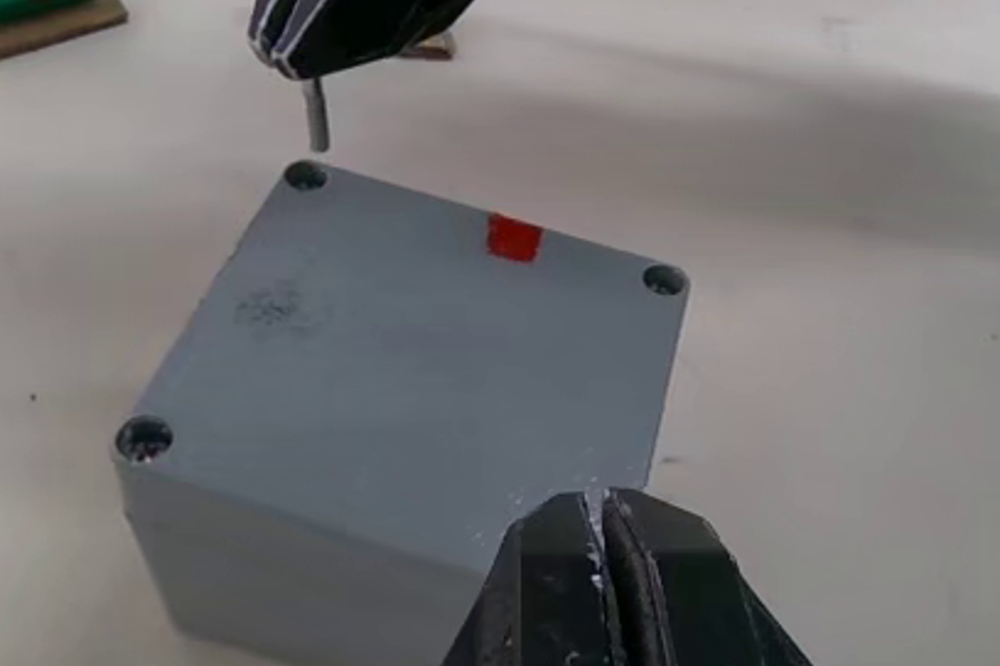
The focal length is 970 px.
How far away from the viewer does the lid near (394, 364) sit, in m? The depth is 0.150 m.
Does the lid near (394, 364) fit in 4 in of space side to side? Yes
